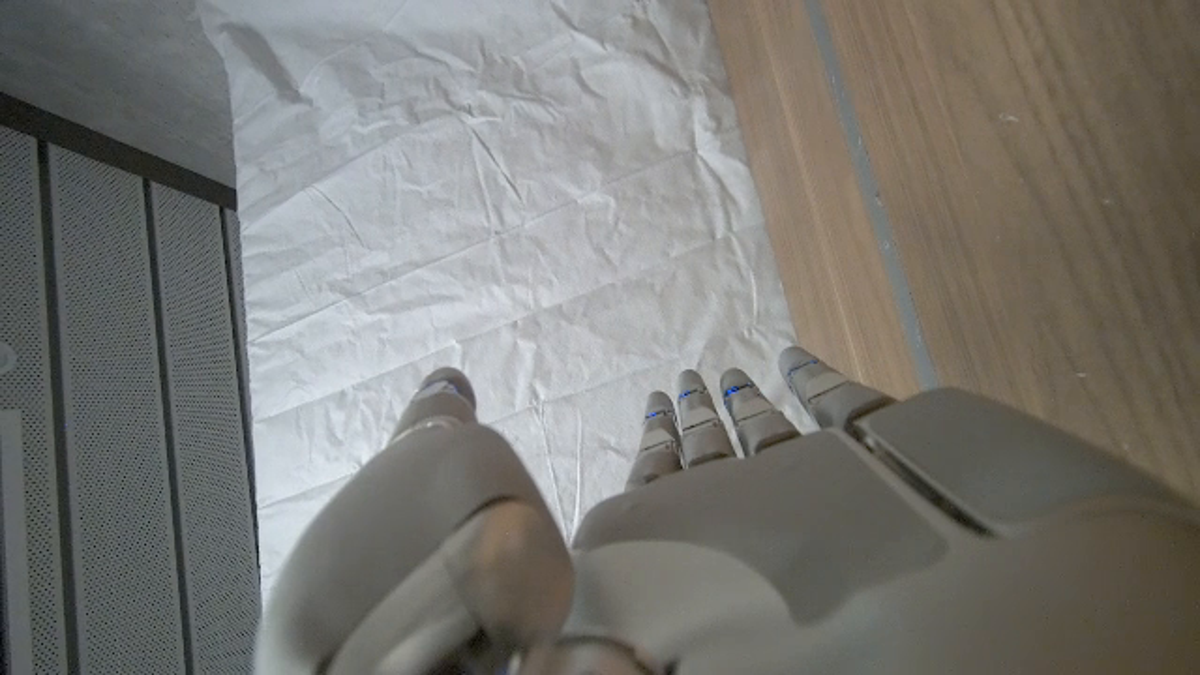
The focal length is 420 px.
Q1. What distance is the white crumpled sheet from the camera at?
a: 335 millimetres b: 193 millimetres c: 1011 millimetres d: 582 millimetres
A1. d

